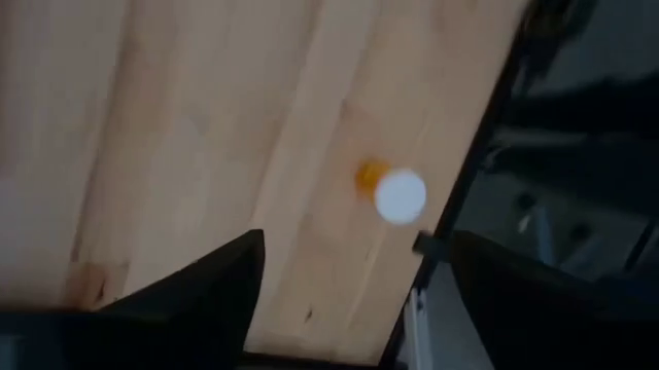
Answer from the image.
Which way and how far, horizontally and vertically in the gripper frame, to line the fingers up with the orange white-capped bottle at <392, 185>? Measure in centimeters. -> 3.9 cm right, then 3.5 cm down
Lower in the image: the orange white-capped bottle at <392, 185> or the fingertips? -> the fingertips
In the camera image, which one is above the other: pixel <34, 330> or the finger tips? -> the finger tips
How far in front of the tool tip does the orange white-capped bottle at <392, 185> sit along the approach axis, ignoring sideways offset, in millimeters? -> 160 mm
